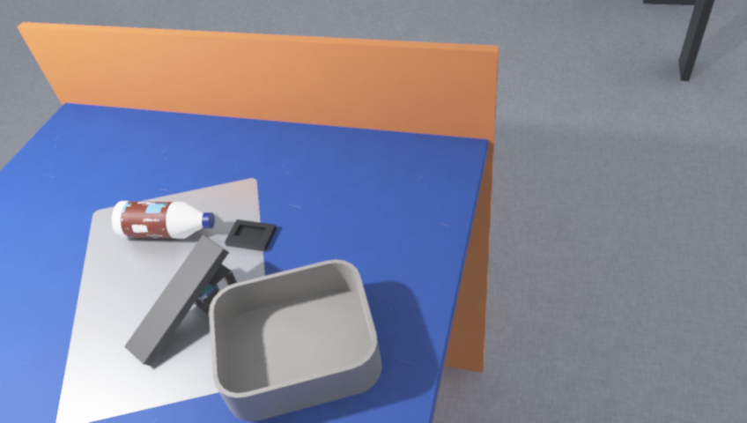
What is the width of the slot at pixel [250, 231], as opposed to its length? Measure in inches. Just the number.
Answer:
1
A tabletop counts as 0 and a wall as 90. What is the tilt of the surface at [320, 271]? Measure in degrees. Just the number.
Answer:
90
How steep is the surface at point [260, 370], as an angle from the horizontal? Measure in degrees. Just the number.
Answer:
0
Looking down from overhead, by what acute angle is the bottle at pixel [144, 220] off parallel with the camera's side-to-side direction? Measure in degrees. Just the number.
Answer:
7
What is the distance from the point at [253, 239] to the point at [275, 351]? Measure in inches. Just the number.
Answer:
9
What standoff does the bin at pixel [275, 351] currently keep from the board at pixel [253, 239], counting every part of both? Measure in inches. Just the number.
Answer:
5
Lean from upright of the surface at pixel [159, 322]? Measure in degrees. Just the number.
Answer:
67
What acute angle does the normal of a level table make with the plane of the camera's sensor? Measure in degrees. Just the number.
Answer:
46
